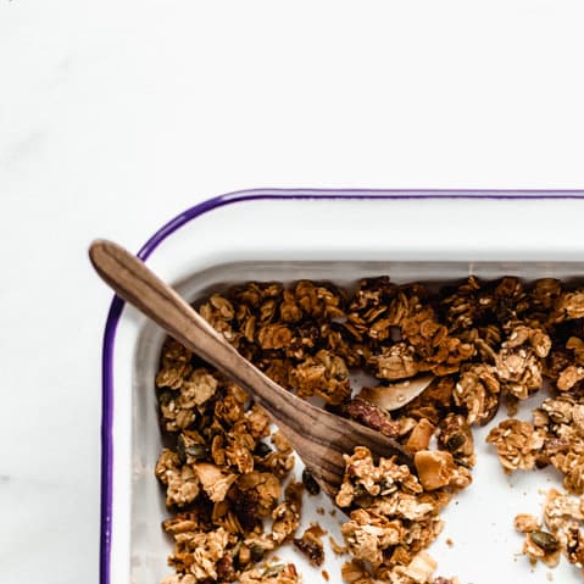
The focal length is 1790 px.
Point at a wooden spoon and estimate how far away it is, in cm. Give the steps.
Pixel: (221, 355)
Edge pixels: (89, 248), (409, 462)
Size in pixels = √((409 - 89)² + (462 - 248)²) = 385 px
Physical size ≈ 15.2 cm
Distance from the camera = focal length × physical size / size in pixels = 1790 × 15.2 / 385 = 70.7 cm
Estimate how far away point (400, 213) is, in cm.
70.7
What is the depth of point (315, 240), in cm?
70.8
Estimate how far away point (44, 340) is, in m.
0.781
